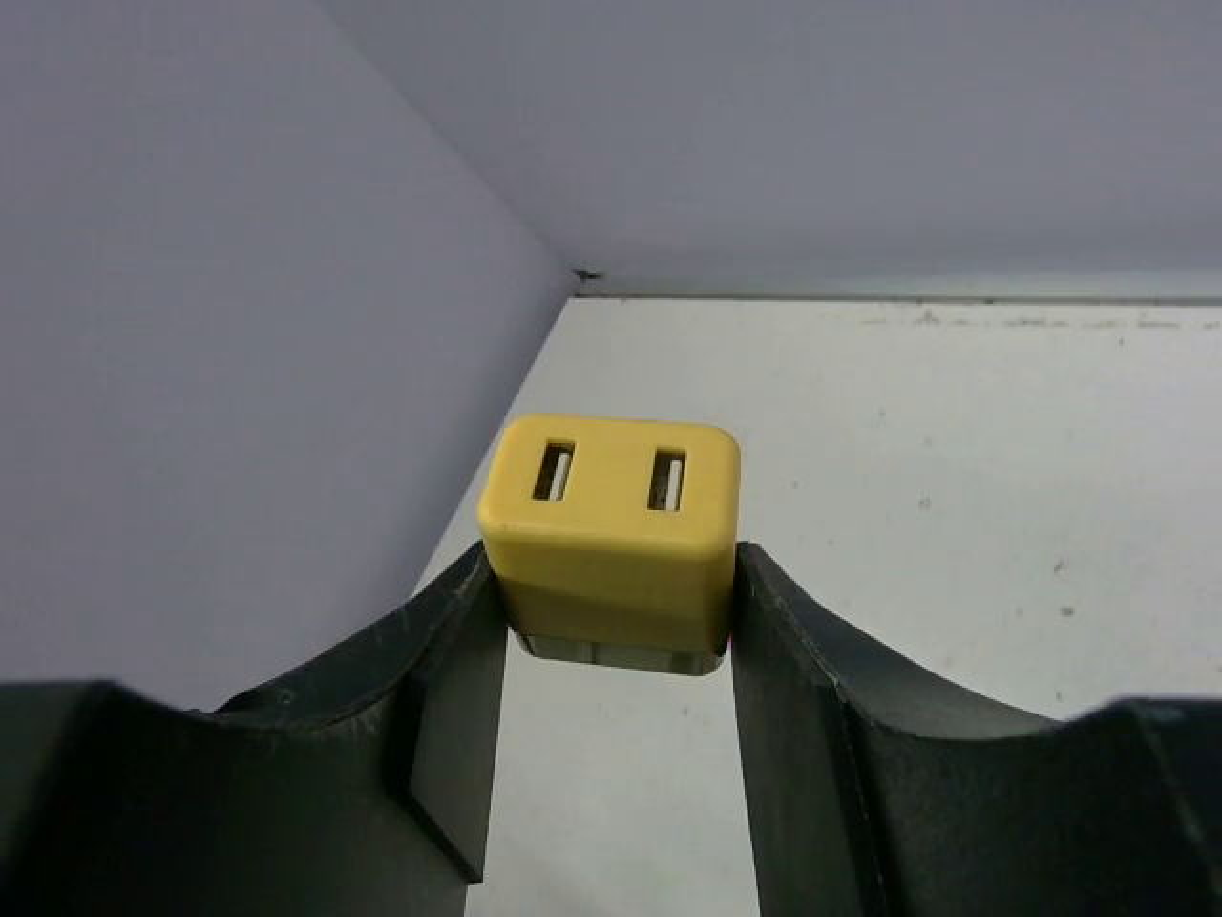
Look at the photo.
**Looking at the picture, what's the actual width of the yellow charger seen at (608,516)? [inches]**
1.5 inches

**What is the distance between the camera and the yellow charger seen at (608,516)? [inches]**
4.5 inches

